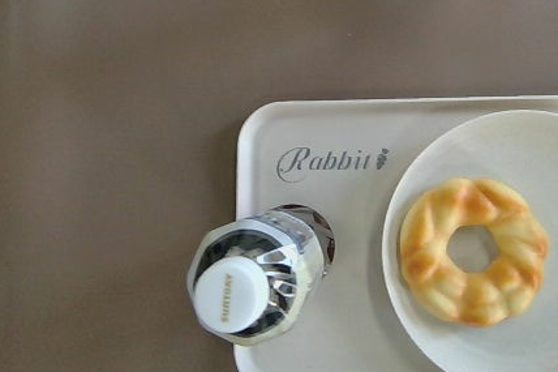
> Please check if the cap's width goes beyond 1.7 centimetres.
yes
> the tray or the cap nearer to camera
the cap
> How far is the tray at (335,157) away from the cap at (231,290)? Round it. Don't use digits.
twenty-one centimetres
